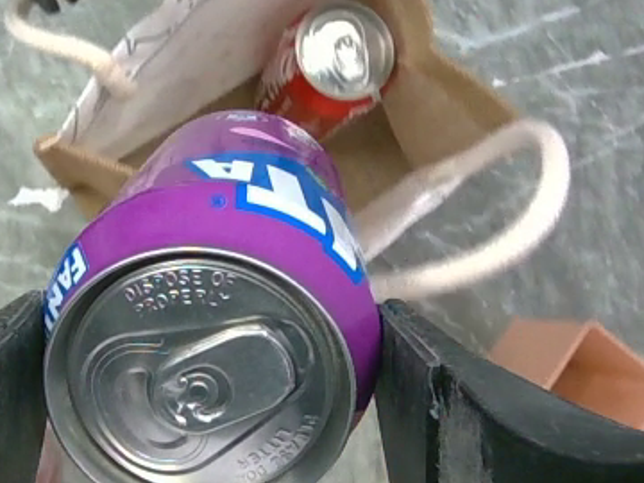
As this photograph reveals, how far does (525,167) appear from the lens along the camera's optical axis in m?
0.524

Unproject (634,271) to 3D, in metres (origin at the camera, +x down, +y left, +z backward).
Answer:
(0.021, -0.226, -0.538)

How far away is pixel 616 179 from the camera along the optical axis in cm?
54.0

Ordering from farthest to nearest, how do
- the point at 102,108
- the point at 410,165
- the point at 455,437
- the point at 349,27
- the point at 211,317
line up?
1. the point at 410,165
2. the point at 349,27
3. the point at 102,108
4. the point at 211,317
5. the point at 455,437

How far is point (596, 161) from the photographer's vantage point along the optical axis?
0.538 metres

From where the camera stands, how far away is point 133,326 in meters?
0.118

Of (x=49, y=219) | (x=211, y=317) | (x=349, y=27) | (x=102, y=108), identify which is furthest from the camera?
(x=49, y=219)

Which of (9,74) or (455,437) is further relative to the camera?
(9,74)

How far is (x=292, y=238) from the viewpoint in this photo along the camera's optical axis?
4.79 inches

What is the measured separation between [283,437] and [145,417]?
25 mm

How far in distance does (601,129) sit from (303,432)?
48.0 cm

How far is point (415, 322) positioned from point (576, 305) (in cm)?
42.8

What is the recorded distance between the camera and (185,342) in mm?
120

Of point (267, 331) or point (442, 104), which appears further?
point (442, 104)

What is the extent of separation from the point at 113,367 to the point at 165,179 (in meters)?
0.037

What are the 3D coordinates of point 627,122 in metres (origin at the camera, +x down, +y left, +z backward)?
(-0.089, -0.226, -0.546)

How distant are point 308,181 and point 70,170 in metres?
0.212

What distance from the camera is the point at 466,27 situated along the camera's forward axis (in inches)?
20.53

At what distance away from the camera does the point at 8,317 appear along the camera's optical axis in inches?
4.68

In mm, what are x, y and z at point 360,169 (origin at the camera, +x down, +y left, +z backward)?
(-50, -25, -488)

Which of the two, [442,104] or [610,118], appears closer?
[442,104]

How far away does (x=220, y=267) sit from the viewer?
11.6cm

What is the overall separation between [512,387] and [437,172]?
0.964 ft
